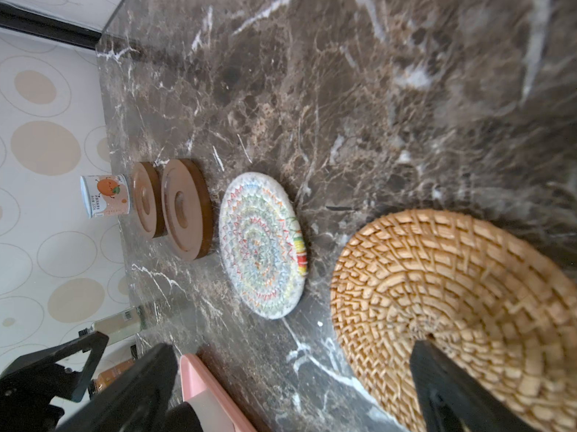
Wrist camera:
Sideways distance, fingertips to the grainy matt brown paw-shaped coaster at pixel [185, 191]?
Left 0.114 m.
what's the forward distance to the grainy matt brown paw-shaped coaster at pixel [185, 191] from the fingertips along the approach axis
Approximately 0.188 m.
